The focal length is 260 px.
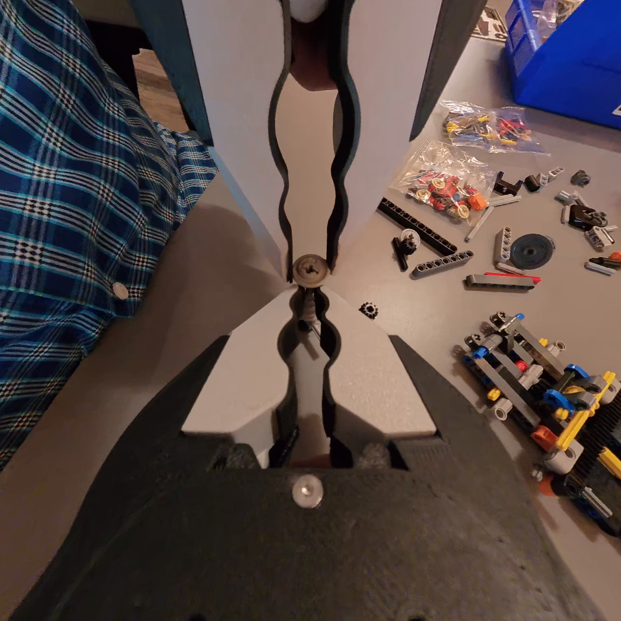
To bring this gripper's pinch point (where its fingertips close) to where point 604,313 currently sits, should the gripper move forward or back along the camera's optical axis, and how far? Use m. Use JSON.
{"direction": "forward", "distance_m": 0.059}

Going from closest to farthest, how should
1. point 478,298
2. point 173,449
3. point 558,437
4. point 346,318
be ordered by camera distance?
point 173,449 → point 346,318 → point 558,437 → point 478,298

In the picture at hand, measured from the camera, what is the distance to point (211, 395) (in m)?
0.07

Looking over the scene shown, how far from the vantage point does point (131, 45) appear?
1.083 ft

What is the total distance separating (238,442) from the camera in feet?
0.21

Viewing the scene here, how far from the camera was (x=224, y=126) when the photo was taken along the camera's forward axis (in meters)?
0.08

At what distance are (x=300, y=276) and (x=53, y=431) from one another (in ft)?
0.51

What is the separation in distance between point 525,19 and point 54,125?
544 millimetres

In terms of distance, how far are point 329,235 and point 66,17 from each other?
0.562 ft

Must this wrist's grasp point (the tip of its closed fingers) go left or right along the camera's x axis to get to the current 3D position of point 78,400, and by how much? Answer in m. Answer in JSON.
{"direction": "left", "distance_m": 0.130}

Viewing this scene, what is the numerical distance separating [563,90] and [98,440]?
0.57m

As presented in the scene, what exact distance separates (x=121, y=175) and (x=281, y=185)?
0.333 ft

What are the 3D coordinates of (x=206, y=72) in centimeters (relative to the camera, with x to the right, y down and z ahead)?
(-2.9, -6.6, 7.2)

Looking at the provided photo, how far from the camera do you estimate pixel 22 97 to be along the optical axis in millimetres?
105

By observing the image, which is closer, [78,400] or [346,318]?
[346,318]

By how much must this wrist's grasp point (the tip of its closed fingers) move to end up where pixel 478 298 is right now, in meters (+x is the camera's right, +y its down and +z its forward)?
(0.132, 0.005, 0.053)

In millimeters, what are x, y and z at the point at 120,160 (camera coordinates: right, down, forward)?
(-102, -80, 139)

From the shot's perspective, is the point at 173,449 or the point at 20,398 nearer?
the point at 173,449

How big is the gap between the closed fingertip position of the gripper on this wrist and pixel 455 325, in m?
0.12

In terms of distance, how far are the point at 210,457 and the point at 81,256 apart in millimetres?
113

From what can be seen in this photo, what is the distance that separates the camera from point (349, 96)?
0.08m

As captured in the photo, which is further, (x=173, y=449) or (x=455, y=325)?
(x=455, y=325)

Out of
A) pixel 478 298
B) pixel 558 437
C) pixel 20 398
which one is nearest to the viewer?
pixel 20 398

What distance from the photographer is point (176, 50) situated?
0.225ft

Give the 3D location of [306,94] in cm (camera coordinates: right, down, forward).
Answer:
(-0.4, -25.4, 30.6)

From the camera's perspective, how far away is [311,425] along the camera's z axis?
15.4 centimetres

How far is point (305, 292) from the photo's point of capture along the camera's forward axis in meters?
0.12
